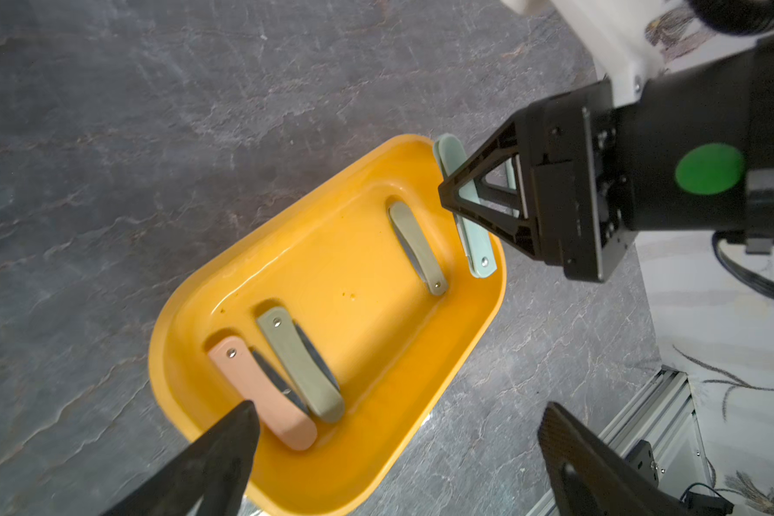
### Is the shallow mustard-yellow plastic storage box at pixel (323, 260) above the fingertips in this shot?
Yes.

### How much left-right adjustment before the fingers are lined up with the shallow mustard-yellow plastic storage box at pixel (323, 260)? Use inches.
Left 2.4 inches.

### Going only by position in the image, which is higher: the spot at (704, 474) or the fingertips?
The fingertips.

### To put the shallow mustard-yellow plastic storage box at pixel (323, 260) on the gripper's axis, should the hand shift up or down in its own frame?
Down.

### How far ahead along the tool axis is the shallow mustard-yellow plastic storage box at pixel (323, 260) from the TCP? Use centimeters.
15.7 centimeters.

